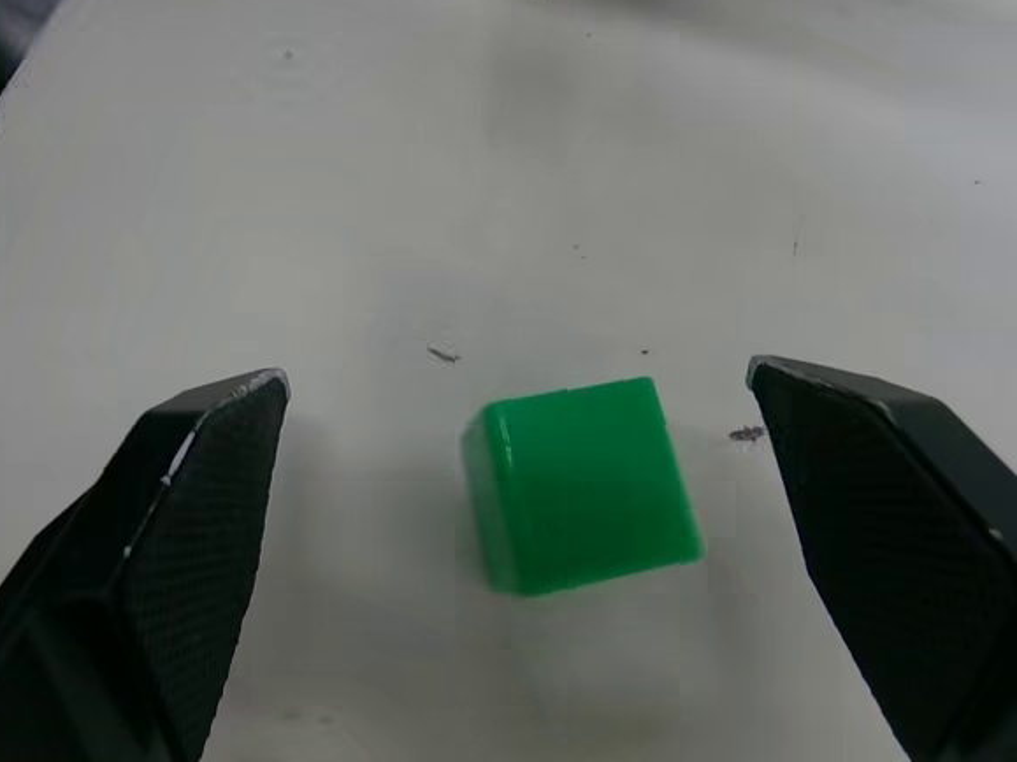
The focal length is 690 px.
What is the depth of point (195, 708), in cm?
6.8
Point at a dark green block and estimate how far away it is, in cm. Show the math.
Pixel: (578, 490)
Endpoints: (559, 392), (599, 579)
Apparent span = √((599 − 559)² + (579 − 392)²) = 191 px
Physical span ≈ 2.6 cm
Depth = focal length × physical span ÷ apparent span = 690 × 2.6 ÷ 191 = 9.4 cm
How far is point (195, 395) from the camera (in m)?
0.08
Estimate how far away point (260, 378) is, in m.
0.09
